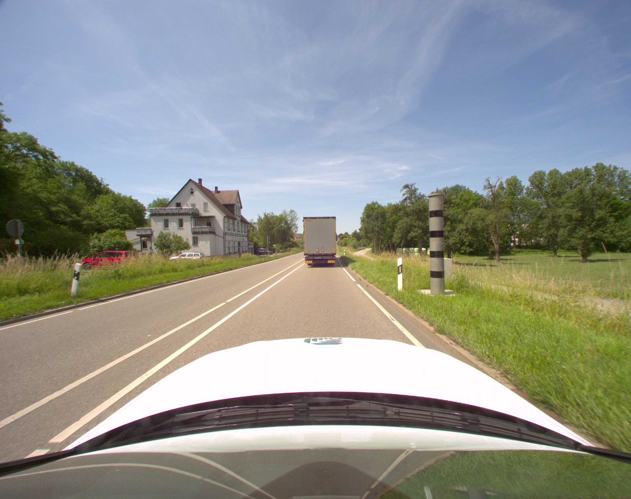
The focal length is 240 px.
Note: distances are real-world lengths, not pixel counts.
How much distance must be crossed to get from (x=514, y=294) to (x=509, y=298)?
5.5 inches

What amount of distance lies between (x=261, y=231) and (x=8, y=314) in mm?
68043

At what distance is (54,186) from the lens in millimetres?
48365

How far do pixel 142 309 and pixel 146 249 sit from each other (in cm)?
4376

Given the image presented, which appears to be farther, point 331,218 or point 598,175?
point 598,175

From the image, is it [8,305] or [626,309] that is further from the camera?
[8,305]

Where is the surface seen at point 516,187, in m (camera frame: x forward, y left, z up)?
(71.72, -59.84, 18.27)

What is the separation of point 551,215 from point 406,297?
64924 mm

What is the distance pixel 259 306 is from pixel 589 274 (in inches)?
1134

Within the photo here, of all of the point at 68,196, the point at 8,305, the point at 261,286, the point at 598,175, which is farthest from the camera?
the point at 598,175

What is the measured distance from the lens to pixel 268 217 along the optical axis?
241 feet

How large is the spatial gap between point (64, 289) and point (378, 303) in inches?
410

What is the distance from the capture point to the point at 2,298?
6616 mm

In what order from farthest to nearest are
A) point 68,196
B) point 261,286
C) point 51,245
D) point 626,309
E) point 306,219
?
point 68,196, point 51,245, point 306,219, point 261,286, point 626,309

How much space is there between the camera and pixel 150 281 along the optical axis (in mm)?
9975

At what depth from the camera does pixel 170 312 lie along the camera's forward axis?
5.88 meters

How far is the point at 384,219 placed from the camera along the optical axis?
56.0m

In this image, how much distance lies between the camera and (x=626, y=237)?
55.6 m

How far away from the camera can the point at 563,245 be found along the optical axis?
49906 mm

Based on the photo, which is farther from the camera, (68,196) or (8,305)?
(68,196)

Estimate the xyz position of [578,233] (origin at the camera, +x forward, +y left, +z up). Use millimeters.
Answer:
(38371, -41987, 2410)

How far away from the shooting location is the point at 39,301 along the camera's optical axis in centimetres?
624

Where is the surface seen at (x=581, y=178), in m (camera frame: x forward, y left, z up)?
(63.92, -70.85, 18.64)
